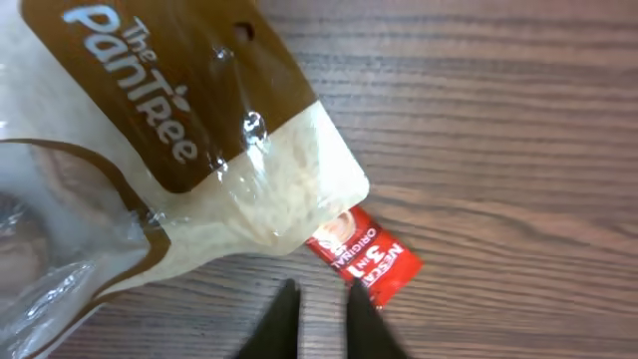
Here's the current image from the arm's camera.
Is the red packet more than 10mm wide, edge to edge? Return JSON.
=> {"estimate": true}
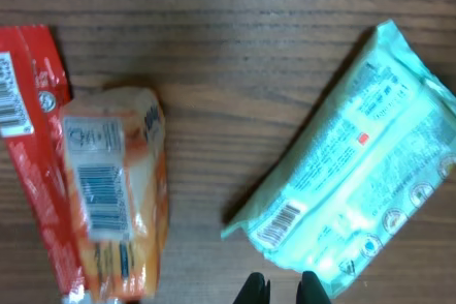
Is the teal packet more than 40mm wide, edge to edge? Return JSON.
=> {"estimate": true}
